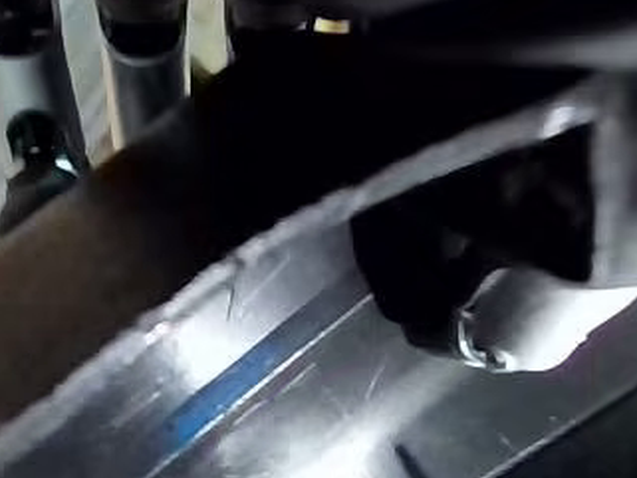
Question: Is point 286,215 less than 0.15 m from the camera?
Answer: yes

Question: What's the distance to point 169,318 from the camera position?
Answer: 0.063 m

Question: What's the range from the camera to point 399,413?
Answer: 0.151 m

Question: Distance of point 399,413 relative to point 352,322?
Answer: 0.034 m

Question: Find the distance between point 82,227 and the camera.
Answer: 0.071 m

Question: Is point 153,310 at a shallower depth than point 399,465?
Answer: yes

